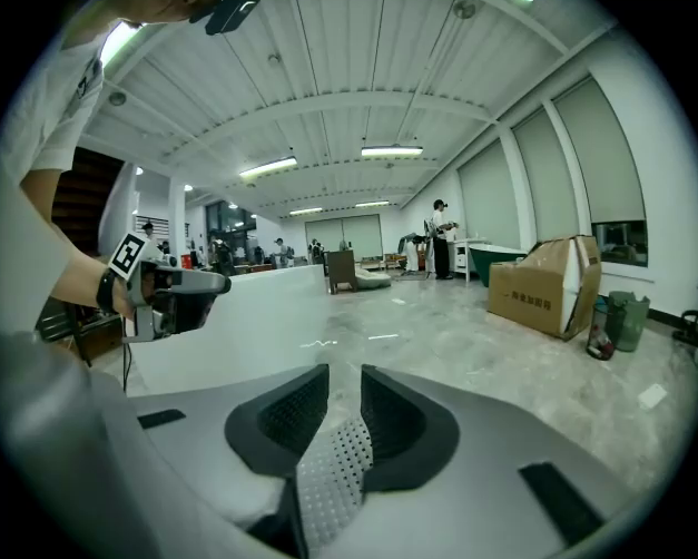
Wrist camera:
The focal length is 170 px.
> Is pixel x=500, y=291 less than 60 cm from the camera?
No
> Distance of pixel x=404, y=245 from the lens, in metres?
4.671 m or so.
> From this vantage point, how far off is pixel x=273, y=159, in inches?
116.2 in, roughly.
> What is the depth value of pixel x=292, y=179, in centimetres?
Somewhere near 396.8 cm.
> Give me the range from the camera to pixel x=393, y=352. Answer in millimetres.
980 mm from the camera.
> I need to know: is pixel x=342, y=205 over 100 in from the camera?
Yes
